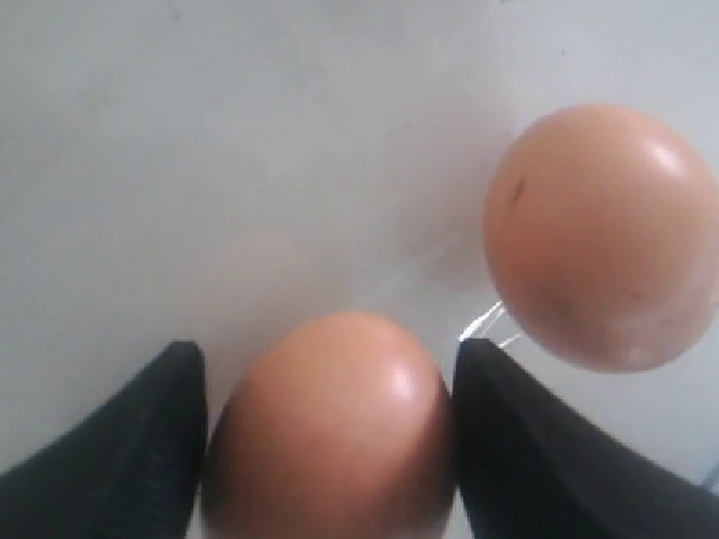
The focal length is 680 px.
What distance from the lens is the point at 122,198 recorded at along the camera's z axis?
0.359ft

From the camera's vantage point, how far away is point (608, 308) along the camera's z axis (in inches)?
4.63

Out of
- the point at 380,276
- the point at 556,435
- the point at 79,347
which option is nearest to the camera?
the point at 556,435

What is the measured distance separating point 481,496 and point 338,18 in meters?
0.081

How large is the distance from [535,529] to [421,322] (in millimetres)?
72

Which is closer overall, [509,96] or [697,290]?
[697,290]

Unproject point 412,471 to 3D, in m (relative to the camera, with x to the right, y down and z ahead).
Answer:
(0.008, 0.031, 0.105)

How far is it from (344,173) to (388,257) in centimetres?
2.2

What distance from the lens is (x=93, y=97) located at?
4.01 inches

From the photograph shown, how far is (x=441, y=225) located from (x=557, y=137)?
32 mm

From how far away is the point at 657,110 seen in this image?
0.165 m

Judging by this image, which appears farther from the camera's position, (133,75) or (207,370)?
(207,370)

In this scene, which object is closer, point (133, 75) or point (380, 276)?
point (133, 75)

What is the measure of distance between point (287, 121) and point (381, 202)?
2.7 centimetres

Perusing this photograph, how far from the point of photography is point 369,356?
110mm

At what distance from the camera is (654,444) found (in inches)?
8.66

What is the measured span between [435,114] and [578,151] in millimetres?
29

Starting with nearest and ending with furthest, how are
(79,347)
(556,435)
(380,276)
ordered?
1. (556,435)
2. (79,347)
3. (380,276)

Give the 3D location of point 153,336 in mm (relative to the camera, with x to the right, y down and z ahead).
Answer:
(-37, 12, 120)

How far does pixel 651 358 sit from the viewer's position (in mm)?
125

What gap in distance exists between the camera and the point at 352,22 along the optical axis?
0.118 metres

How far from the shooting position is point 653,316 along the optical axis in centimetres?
11.9

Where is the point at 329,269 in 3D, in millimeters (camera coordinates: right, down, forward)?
(-6, 0, 134)
